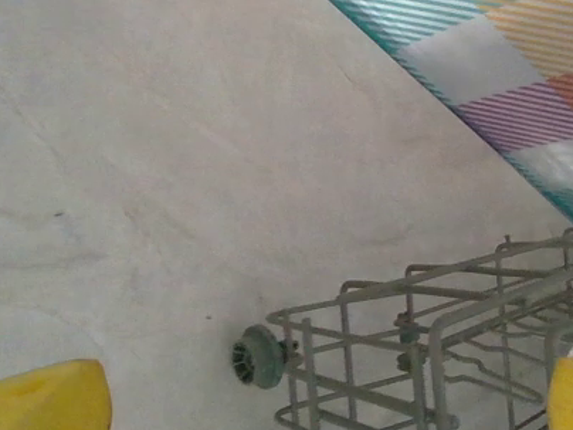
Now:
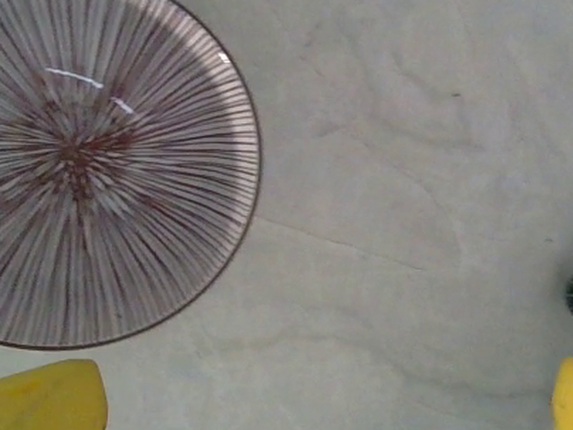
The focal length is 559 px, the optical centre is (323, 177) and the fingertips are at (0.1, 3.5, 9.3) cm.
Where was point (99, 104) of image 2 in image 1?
out of view
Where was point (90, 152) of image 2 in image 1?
out of view
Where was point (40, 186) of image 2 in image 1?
out of view
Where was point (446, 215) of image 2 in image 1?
[81, 330]
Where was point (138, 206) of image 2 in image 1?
out of view
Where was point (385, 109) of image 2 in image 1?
out of view
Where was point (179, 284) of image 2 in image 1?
out of view
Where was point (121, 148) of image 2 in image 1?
out of view
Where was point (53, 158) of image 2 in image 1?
out of view
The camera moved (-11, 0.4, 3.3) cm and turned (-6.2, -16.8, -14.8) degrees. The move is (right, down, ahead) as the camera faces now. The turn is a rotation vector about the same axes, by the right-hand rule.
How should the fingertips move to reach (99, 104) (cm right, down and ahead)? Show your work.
Match in image 1: out of view, so can't triangulate
Depth ≈ 20.3 cm
Right of the camera = (x − centre x) × depth / focal length = (99 − 323) × 20.3 / 559 = -8.1 cm
Down from the camera = (y − centre y) × depth / focal length = (104 − 177) × 20.3 / 559 = -2.7 cm
Offset = (right, down, depth) − fingertips = (-8.1, -2.7, 20.3) − (0.1, 3.5, 9.3) = (-8.2, -6.2, 11.0) cm
Between the fingers? no
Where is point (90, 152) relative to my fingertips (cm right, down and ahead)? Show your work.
Match in image 1: out of view, so can't triangulate
Depth ≈ 20.7 cm
Right of the camera = (x − centre x) × depth / focal length = (90 − 323) × 20.7 / 559 = -8.6 cm
Down from the camera = (y − centre y) × depth / focal length = (152 − 177) × 20.7 / 559 = -0.9 cm
Offset = (right, down, depth) − fingertips = (-8.6, -0.9, 20.7) − (0.1, 3.5, 9.3) = (-8.7, -4.4, 11.4) cm
Between the fingers? no
